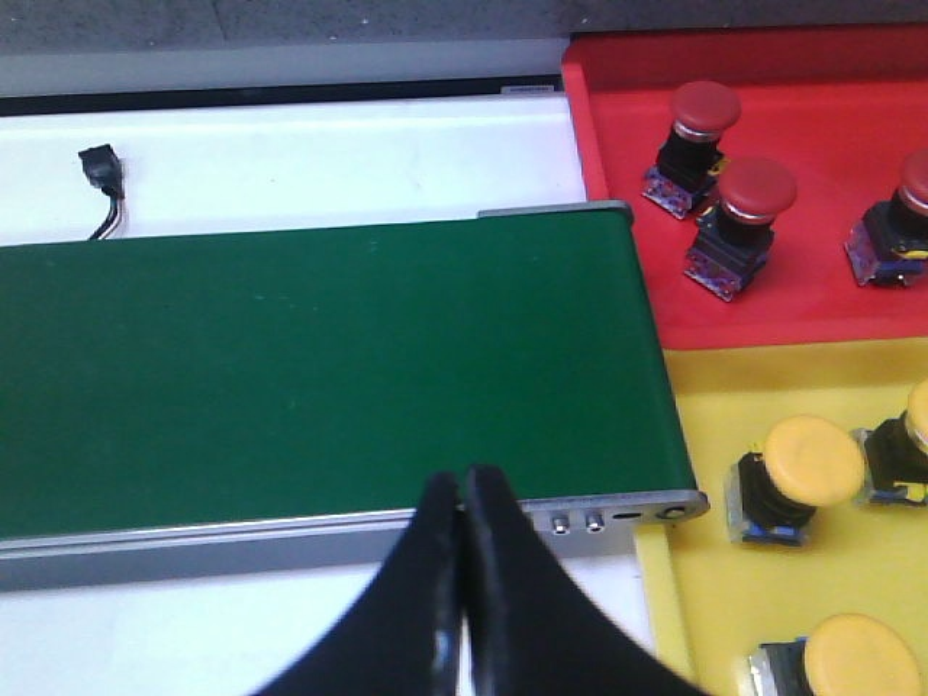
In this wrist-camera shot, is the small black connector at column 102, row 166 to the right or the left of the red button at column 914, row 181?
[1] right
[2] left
2
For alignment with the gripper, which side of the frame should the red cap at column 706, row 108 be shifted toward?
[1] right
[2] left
2
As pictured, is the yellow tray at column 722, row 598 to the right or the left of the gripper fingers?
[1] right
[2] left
1
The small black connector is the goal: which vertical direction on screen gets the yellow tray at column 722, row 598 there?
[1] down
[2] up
2
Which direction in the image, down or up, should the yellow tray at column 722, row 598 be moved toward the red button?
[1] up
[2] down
1
